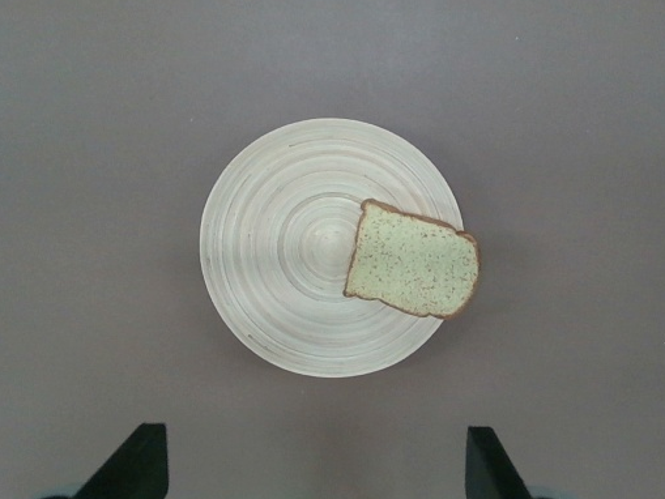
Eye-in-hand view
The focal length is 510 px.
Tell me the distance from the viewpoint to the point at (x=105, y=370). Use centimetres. 66.1 centimetres
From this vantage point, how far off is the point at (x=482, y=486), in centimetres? 13.2 centimetres
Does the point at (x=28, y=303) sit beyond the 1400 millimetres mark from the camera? No
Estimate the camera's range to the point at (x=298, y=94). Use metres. 0.567 metres
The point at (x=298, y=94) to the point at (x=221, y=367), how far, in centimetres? 35.1 centimetres
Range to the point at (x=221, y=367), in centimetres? 65.3 centimetres
